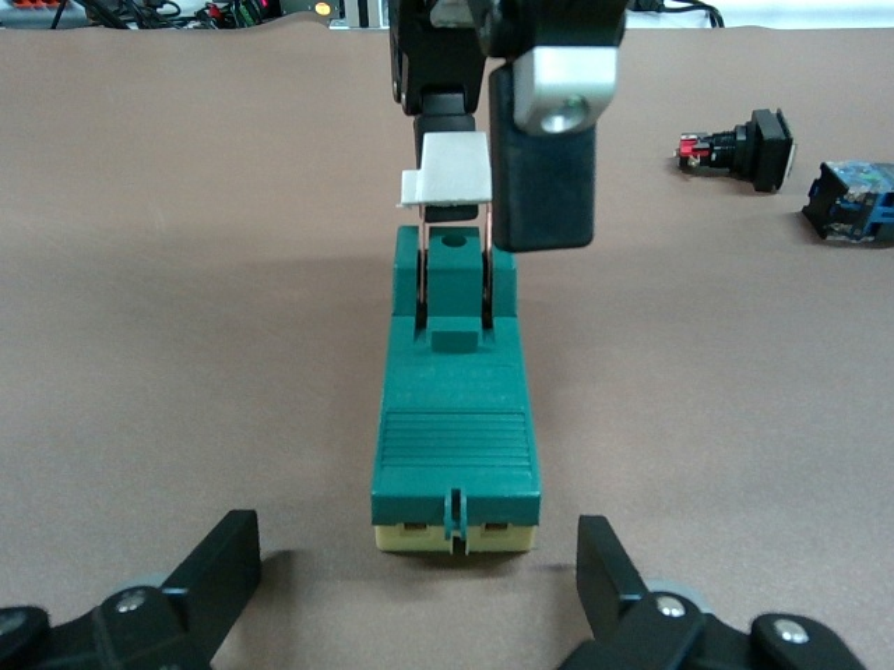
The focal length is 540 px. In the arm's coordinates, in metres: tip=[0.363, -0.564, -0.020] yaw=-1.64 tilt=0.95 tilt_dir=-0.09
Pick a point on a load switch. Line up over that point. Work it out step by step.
Load switch: pixel (456, 404)
Where the gripper would land: (417, 545)
Offset right in the image ≈ 0.011 m
Offset up in the image ≈ 0.023 m
Image right, in the arm's axes = (cos(yaw), sin(yaw)) = (cos(-1.64), sin(-1.64)) = (-0.069, -0.998)
Image up, in the arm's axes = (-sin(yaw), cos(yaw)) = (0.998, -0.069)
Move = offset right × image right + offset up × image up = 0.011 × (-0.069, -0.998) + 0.023 × (0.998, -0.069) = (0.022, -0.013) m
New position = tip + move = (0.363, -0.564) + (0.022, -0.013) = (0.385, -0.577) m
Length of the move = √(0.022² + (-0.013)²) = 0.026 m
Lined up before moving (within 0.02 m)? 0.026 ≥ 0.02, so no
